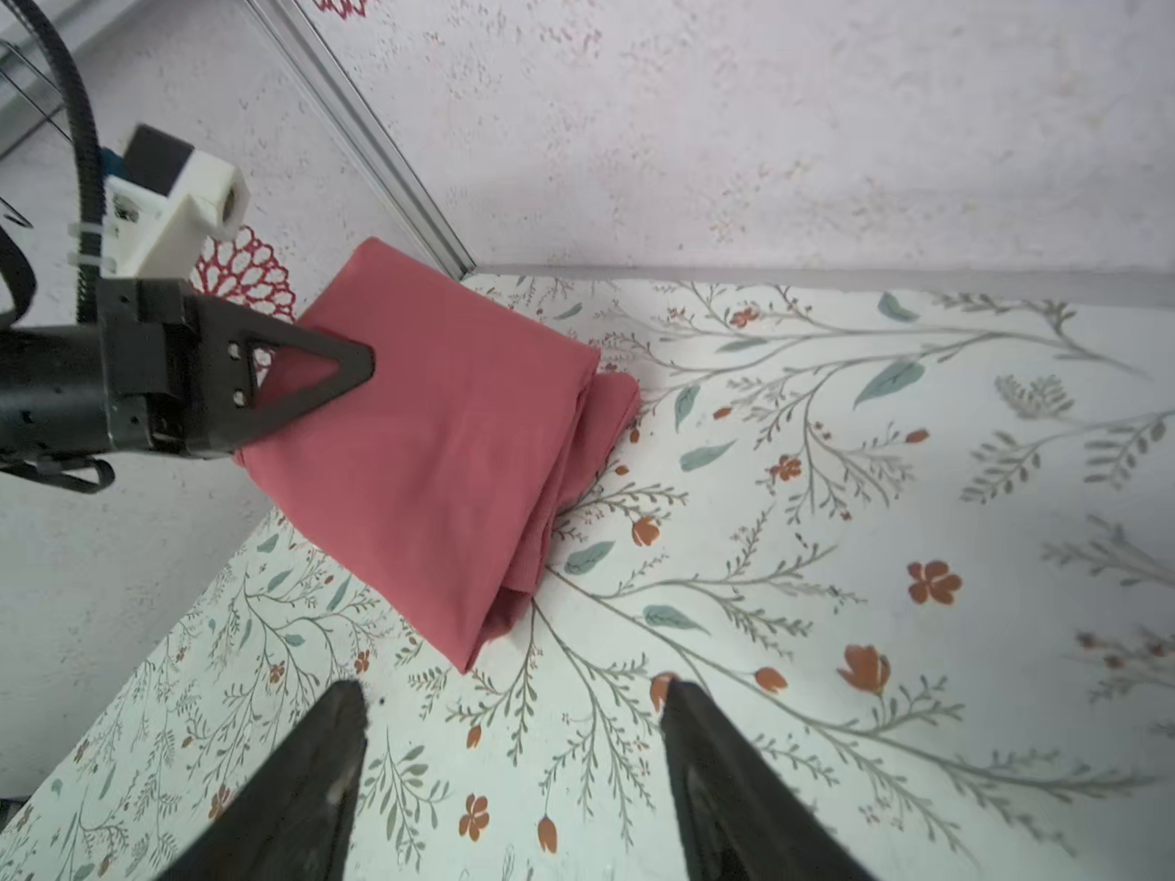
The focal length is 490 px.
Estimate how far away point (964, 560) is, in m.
0.18
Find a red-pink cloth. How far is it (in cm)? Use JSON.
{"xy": [429, 475], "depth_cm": 25.3}
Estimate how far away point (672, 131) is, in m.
0.32
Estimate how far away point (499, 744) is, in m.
0.24
